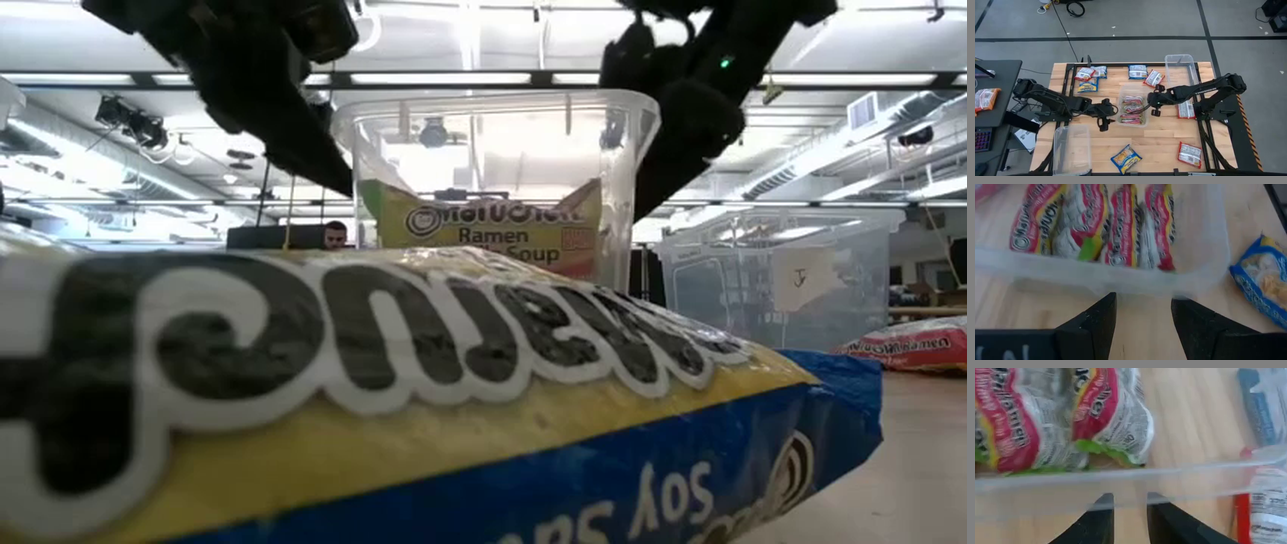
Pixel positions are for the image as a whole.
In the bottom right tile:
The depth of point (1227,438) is 28.7 cm.
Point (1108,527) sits 7.5 cm from the camera.
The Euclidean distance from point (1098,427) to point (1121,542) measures 12.3 cm.
